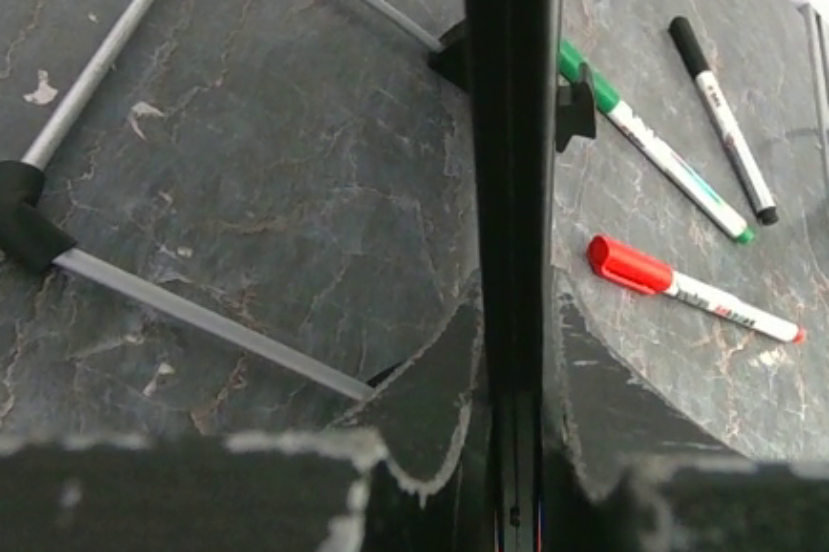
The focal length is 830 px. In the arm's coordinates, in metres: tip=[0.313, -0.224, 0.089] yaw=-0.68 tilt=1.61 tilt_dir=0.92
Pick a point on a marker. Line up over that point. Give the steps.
Marker: at (694, 60)
Where the gripper would land: (299, 448)
Error right in the picture ~ 0.199 m
Error up in the picture ~ 0.302 m
Picture right, in the arm's axes = (cos(yaw), sin(yaw)) = (cos(-0.68), sin(-0.68)) = (0.778, -0.629)
Picture up, in the arm's axes = (-sin(yaw), cos(yaw)) = (0.629, 0.778)
Move = error right * picture right + error up * picture up = 0.199 * (0.778, -0.629) + 0.302 * (0.629, 0.778) = (0.345, 0.110) m
New position = tip + move = (0.313, -0.224) + (0.345, 0.110) = (0.658, -0.114) m
Distance to move = sqrt(0.345**2 + 0.110**2) = 0.362 m
Lined up before the move (within 0.02 m)? 0.362 >= 0.02, so no
